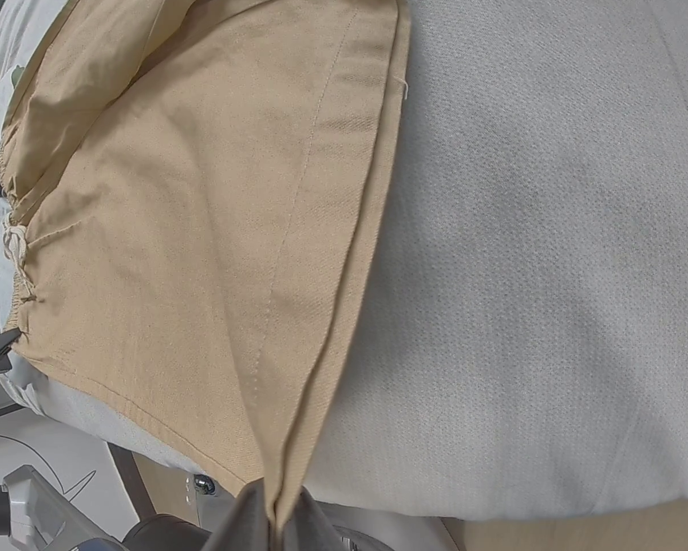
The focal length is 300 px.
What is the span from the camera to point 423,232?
12.3cm

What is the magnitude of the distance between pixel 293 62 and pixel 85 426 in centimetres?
46.7

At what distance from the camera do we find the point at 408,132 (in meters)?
0.121

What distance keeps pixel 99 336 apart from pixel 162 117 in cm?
17.5

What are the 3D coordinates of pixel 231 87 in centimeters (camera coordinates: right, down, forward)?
(-5.3, -10.1, 13.8)

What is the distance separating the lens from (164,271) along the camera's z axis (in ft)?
0.526

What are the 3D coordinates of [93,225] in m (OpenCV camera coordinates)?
(-0.195, -0.049, 0.184)

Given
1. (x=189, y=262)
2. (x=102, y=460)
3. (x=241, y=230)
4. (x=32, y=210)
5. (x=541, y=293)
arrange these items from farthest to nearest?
(x=102, y=460)
(x=32, y=210)
(x=189, y=262)
(x=241, y=230)
(x=541, y=293)

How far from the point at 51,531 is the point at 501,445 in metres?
0.460

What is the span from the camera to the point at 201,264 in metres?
0.150

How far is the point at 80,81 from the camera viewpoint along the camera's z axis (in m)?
0.141

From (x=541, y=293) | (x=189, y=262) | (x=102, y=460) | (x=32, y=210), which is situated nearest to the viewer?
(x=541, y=293)

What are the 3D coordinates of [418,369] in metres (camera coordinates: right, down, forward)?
(0.034, 0.040, 0.128)

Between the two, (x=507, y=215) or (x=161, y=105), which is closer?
(x=507, y=215)

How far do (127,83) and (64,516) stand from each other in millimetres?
432

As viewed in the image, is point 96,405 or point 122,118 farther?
point 96,405

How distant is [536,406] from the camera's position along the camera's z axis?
0.368ft

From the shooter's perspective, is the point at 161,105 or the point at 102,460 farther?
the point at 102,460

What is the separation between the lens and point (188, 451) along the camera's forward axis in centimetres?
14.8

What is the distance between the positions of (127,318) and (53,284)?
5.68 inches

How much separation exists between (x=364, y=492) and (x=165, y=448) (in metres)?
0.185

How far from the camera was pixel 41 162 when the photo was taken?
0.631 ft

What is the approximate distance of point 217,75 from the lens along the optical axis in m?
0.141
